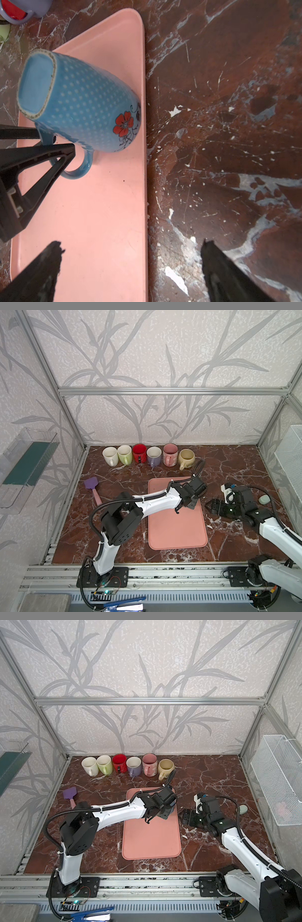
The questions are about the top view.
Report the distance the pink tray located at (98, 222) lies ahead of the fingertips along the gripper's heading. 9.7 centimeters
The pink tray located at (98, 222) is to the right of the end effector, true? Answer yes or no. no
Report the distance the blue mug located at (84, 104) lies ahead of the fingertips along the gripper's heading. 8.1 centimeters
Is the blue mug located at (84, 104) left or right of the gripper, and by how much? left 3.5 centimeters
